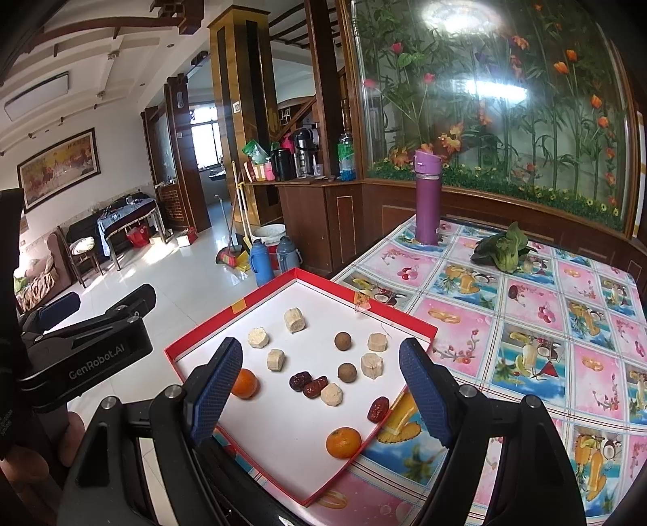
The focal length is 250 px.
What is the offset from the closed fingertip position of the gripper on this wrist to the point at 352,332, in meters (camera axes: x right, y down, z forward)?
(0.043, 0.044, 0.205)

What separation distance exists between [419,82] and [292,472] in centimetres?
161.6

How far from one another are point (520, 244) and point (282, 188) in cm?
156.1

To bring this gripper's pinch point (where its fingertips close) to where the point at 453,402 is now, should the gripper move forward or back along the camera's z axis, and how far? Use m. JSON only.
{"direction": "back", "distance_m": 0.060}

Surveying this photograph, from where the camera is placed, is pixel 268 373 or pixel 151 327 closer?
pixel 268 373

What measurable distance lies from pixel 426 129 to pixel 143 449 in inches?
87.95

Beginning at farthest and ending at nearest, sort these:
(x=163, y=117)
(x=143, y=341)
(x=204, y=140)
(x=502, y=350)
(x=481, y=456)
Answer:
1. (x=204, y=140)
2. (x=163, y=117)
3. (x=502, y=350)
4. (x=143, y=341)
5. (x=481, y=456)

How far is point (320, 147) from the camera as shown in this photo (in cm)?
161.4

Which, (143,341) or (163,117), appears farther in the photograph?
(163,117)

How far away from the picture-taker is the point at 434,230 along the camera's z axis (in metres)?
0.554

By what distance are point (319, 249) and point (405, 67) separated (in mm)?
1354

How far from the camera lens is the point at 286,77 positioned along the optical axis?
12.866ft

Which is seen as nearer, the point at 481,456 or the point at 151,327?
the point at 481,456

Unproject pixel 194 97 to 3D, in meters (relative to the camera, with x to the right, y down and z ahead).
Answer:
(-2.636, -3.681, 3.735)

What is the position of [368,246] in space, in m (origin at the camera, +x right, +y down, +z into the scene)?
(0.329, -0.186, 1.696)

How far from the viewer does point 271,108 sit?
184.5 cm

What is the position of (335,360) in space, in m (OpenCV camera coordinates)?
(0.018, 0.106, 0.293)

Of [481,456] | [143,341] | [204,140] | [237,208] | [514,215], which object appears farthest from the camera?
[204,140]

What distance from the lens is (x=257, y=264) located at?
1760 millimetres

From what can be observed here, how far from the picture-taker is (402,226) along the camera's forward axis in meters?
0.633

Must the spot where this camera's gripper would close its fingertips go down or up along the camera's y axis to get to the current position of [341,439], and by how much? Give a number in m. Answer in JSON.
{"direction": "down", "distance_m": 0.108}

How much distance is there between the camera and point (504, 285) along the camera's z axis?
38.5 cm

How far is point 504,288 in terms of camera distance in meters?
0.379

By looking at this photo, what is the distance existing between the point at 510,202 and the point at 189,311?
7.209ft

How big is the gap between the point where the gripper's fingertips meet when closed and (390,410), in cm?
13.7

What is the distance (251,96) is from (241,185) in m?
0.809

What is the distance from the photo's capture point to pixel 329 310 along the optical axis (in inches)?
14.83
